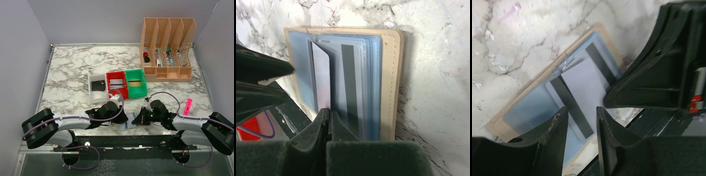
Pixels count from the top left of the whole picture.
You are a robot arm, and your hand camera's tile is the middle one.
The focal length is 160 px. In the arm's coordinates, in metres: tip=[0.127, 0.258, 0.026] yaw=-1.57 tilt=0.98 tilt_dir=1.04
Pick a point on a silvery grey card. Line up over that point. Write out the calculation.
Silvery grey card: at (321, 77)
Where the gripper would land: (343, 106)
Offset right in the picture ≈ -0.016 m
Offset up in the picture ≈ 0.029 m
Picture right, in the arm's axes = (cos(yaw), sin(yaw)) = (cos(-1.57), sin(-1.57)) = (0.001, -1.000)
Picture up, in the arm's axes = (-sin(yaw), cos(yaw)) = (1.000, 0.001)
Move = offset right * picture right + offset up * picture up = -0.016 * (0.001, -1.000) + 0.029 * (1.000, 0.001) = (0.029, 0.016) m
Target = tip + move = (0.127, 0.258) + (0.029, 0.016) = (0.156, 0.274) m
Length of the move = sqrt(0.029^2 + 0.016^2) = 0.033 m
Lined up already (within 0.02 m)? 0.033 >= 0.02, so no
